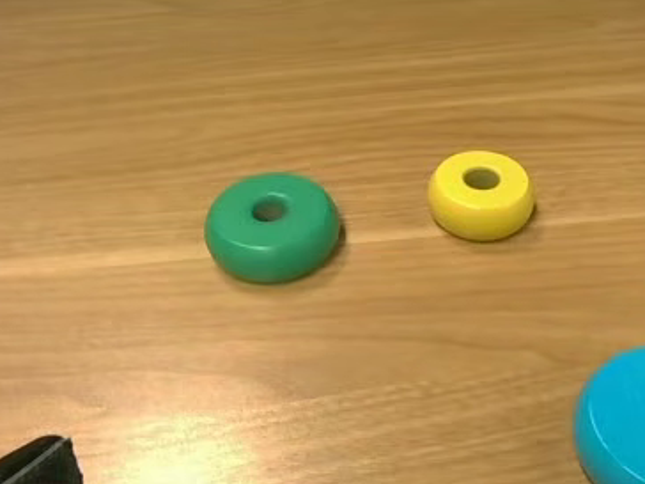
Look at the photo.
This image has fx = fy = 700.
<question>Can you tell how far point x=399, y=89 is from the camera?</question>
<answer>40.7 centimeters.</answer>
<question>Can you tell how far point x=413, y=481 is from the camera?</question>
<answer>22.5 centimeters.</answer>
<question>Can you tell how far point x=619, y=422 is from the camera?</question>
<answer>21.2 centimeters.</answer>
<question>Can you tell how far point x=525, y=279 is from the camera?</question>
<answer>28.8 centimeters.</answer>
